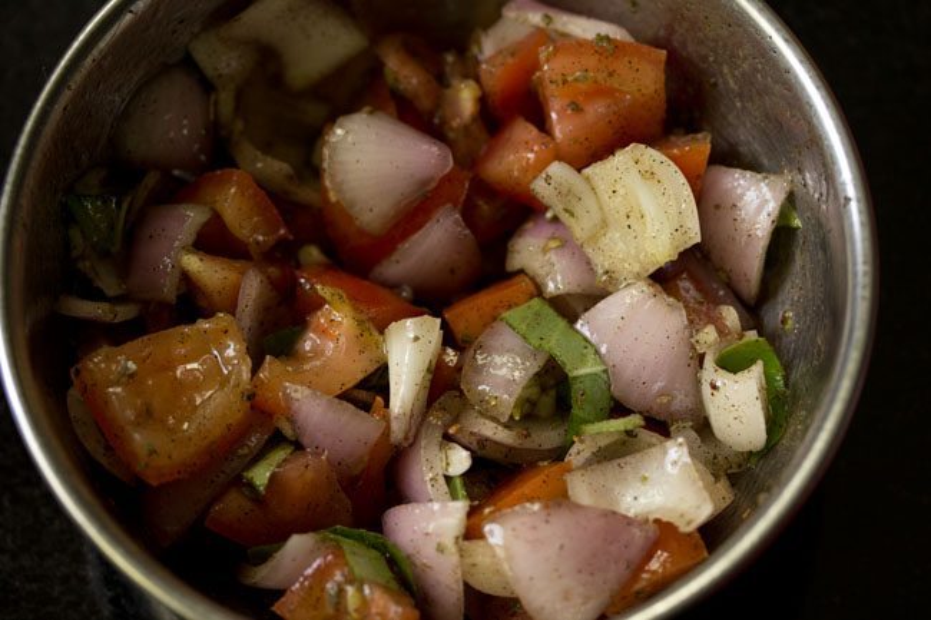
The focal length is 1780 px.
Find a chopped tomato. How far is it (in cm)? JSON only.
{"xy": [171, 397], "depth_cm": 34.2}
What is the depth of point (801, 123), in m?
0.351
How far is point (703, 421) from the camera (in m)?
0.360
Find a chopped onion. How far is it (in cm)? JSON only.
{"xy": [623, 211], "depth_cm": 36.0}
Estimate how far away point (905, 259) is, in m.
0.417
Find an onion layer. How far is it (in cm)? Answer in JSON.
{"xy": [646, 351], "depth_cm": 35.4}
